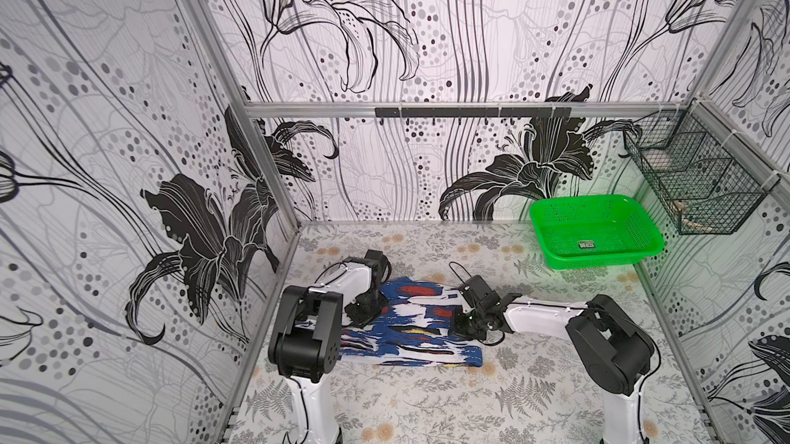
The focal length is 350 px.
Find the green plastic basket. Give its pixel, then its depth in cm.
(570, 235), 118.5 cm
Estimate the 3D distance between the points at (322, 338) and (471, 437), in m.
0.469
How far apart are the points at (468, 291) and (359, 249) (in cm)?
50.8
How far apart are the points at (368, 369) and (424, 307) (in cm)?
21.9
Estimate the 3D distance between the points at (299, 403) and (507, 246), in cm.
79.5
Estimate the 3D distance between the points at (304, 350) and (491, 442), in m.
0.503
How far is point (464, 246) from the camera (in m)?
1.170
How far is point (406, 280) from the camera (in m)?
1.064
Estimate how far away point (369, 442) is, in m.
0.797
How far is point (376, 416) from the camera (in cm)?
83.0
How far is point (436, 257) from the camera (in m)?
1.142
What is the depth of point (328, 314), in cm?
53.6
